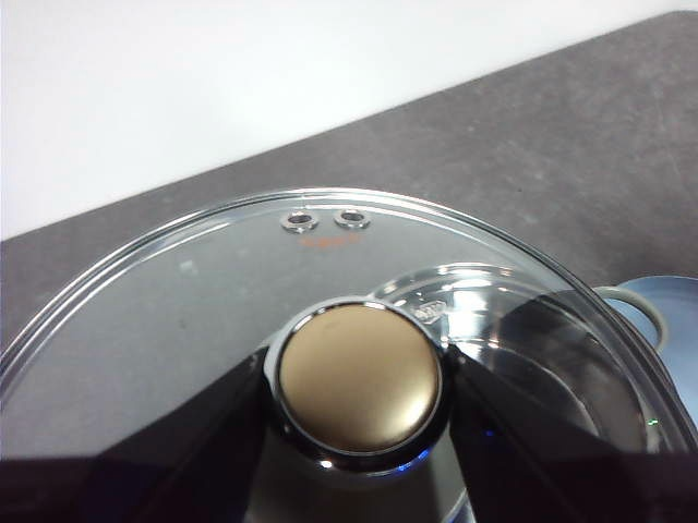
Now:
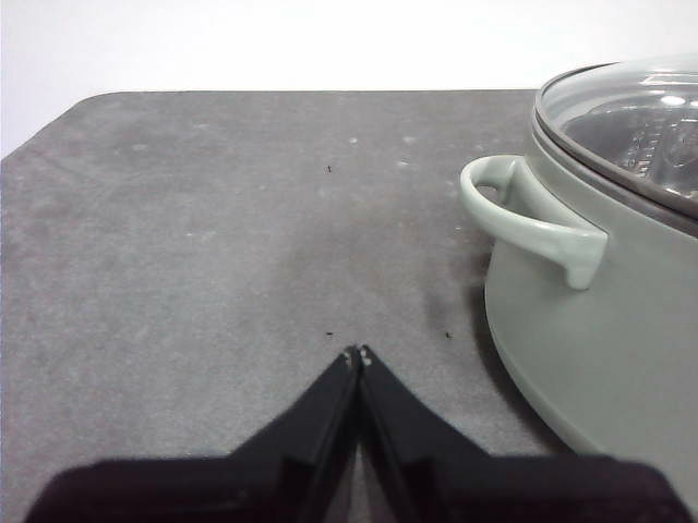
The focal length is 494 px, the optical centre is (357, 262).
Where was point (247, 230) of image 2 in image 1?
hidden
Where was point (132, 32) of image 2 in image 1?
out of view
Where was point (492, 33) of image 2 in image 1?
[283, 103]
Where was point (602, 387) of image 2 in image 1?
out of view
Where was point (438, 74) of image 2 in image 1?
[250, 148]
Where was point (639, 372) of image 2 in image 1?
out of view
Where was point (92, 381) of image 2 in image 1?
out of view
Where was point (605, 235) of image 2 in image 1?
out of view
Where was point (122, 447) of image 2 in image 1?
out of view
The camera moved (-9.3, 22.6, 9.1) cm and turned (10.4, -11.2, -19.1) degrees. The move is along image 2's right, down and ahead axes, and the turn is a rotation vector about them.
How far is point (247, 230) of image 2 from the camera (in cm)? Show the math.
Match in image 1: hidden, so can't triangulate
Estimated depth ≈ 41.2 cm
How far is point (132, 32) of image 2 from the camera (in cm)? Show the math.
Match in image 1: out of view, so can't triangulate
Estimated depth ≈ 70.1 cm
